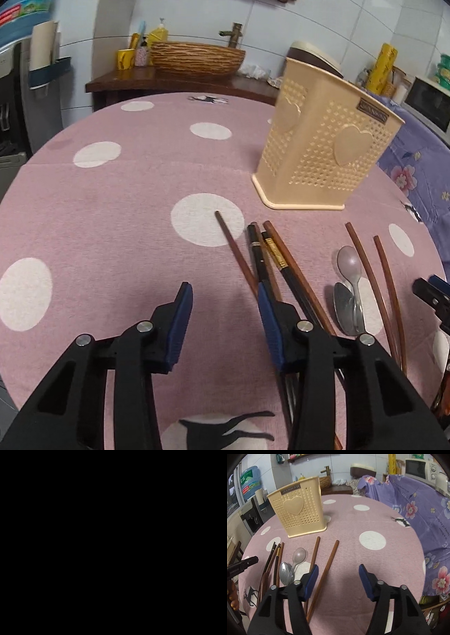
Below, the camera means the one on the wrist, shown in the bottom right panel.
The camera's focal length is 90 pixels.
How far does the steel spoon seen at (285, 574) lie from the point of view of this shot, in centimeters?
15.0 centimeters
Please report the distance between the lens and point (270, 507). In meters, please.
0.721 meters
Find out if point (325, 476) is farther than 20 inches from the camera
yes
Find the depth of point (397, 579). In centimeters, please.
12.7 centimeters
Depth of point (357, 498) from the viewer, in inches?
17.8 inches
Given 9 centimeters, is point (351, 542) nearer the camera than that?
no
